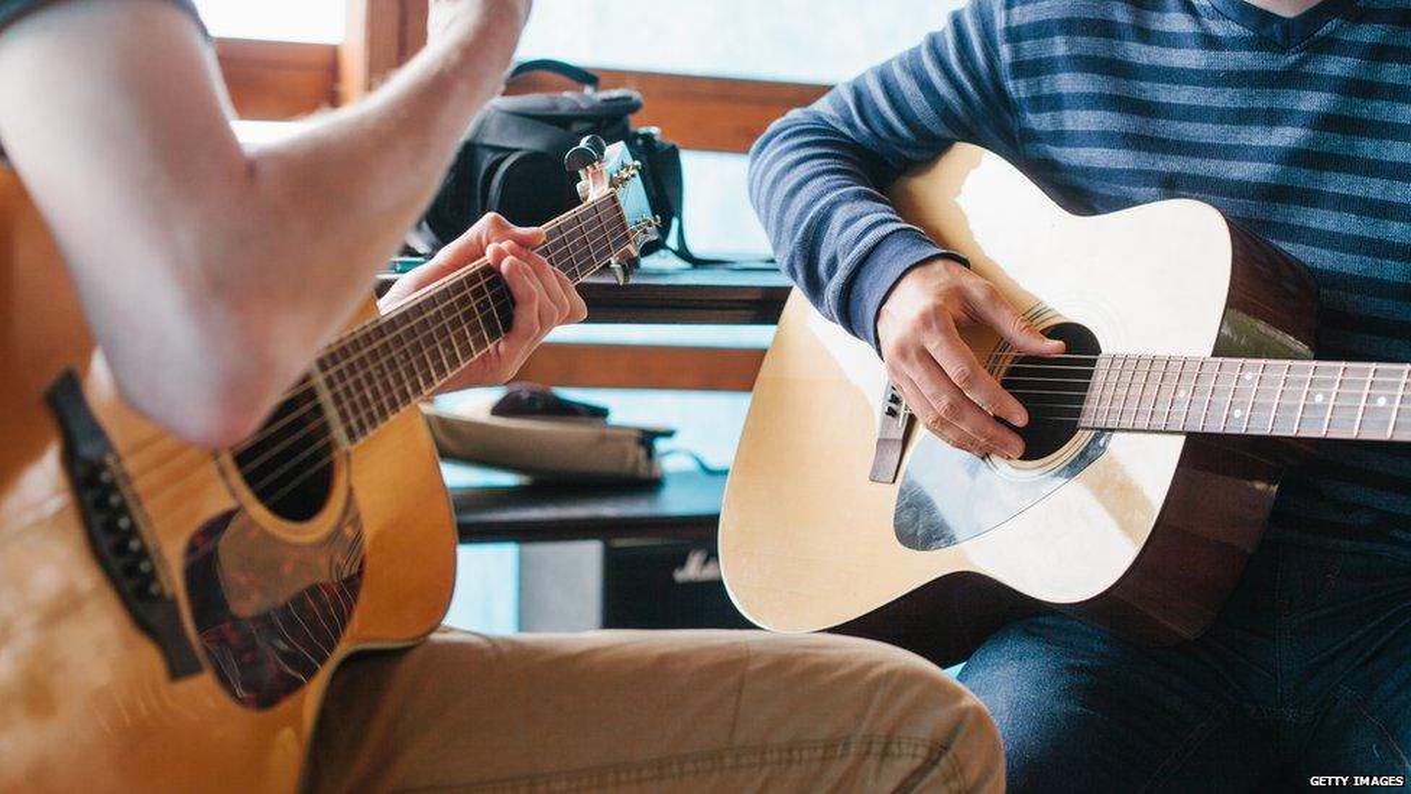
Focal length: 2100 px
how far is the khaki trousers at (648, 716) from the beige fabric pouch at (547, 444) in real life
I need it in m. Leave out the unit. 0.87
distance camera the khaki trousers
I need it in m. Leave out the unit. 1.43
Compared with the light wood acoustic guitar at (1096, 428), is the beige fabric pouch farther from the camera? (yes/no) yes
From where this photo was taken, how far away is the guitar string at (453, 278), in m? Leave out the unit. 1.50
